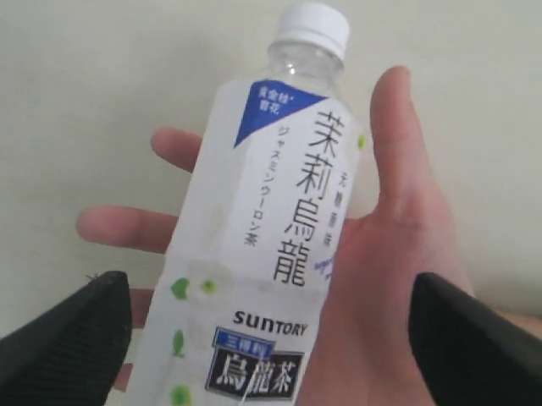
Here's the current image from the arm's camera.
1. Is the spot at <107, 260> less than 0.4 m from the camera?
Yes
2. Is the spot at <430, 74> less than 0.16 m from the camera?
No
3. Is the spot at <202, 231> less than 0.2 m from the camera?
Yes
